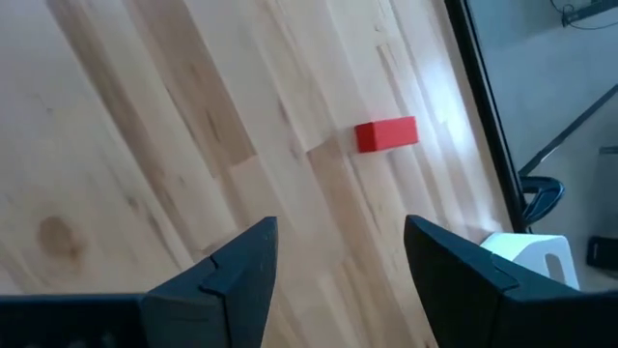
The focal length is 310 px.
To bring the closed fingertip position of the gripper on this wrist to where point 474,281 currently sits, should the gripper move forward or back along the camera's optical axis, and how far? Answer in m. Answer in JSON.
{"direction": "back", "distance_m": 0.043}

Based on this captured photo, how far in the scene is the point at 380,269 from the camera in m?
0.351

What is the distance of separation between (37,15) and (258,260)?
0.812ft

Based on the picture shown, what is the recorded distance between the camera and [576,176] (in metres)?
2.431

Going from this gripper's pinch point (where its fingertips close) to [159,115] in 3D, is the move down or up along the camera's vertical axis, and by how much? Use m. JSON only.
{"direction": "up", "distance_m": 0.064}

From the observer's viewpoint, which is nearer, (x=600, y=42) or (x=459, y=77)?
(x=459, y=77)

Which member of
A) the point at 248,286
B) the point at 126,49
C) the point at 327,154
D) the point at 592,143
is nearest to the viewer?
the point at 248,286

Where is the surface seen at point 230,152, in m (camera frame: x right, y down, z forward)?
(-0.073, -0.019, 0.269)

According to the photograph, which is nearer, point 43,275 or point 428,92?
point 43,275

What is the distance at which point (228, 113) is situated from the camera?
0.268 m

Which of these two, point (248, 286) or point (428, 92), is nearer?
point (248, 286)

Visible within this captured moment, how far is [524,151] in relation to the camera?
6.720ft

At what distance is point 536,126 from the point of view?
2120 millimetres

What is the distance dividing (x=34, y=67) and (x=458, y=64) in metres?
0.445

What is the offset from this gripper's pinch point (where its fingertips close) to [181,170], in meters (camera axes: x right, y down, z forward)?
(-0.118, -0.021, 0.140)

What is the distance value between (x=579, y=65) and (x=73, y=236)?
10.708ft

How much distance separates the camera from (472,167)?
435 mm

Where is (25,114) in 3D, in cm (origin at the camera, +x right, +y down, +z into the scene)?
(-19.0, -3.9, 20.3)

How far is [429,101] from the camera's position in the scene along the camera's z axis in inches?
15.48

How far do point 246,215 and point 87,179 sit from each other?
0.394 feet

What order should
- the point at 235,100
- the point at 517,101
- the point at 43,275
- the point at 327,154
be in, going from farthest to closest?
the point at 517,101, the point at 327,154, the point at 235,100, the point at 43,275

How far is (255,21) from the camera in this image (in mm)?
281

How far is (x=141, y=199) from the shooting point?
0.771ft

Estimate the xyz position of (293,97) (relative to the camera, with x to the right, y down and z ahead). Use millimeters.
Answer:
(-22, -74, 299)

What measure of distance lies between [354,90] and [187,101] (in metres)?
0.171

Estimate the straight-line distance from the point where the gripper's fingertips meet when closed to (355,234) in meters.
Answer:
0.232

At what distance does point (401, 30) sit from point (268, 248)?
1.178 ft
